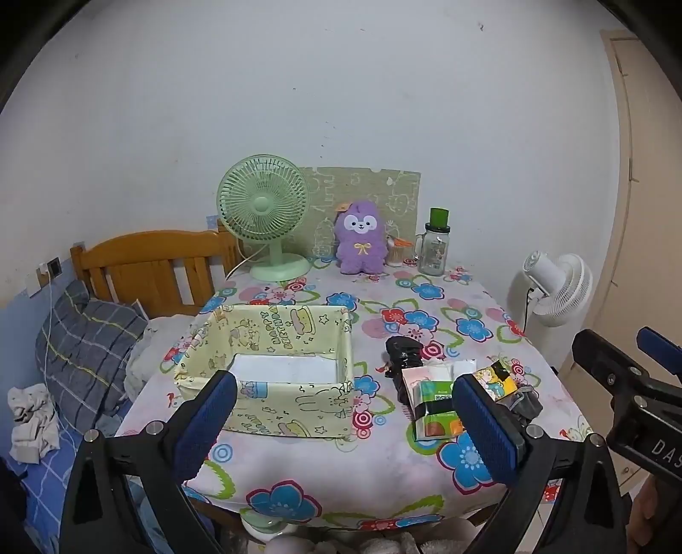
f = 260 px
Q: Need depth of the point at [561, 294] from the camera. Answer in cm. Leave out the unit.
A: 66.1
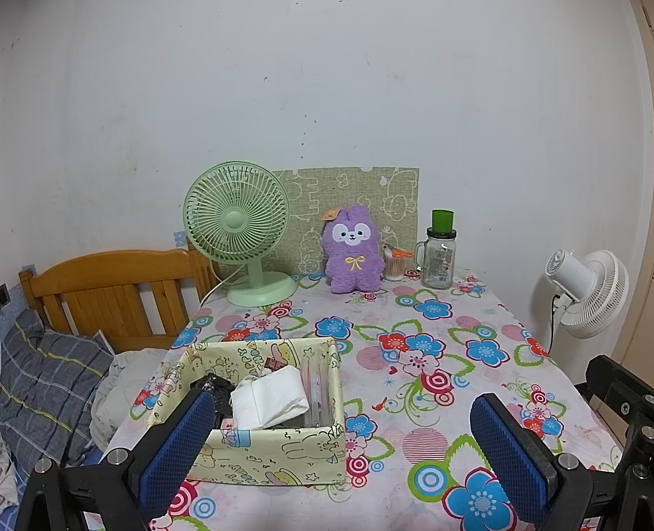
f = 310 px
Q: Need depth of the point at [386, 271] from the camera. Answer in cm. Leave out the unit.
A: 78.2
